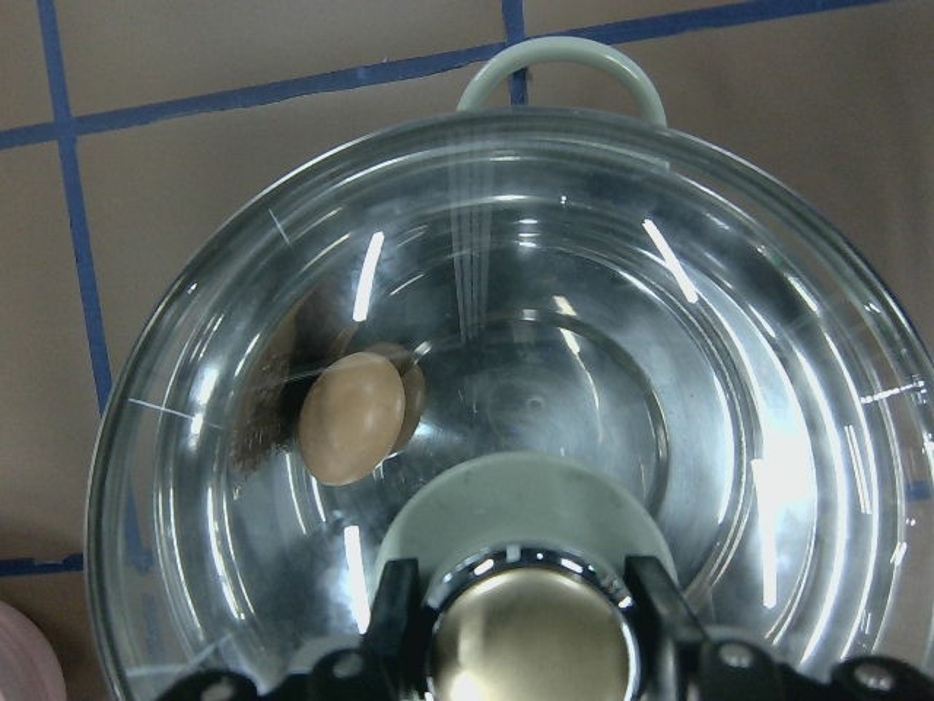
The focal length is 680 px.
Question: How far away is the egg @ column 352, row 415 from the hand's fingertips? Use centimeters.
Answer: 13.7

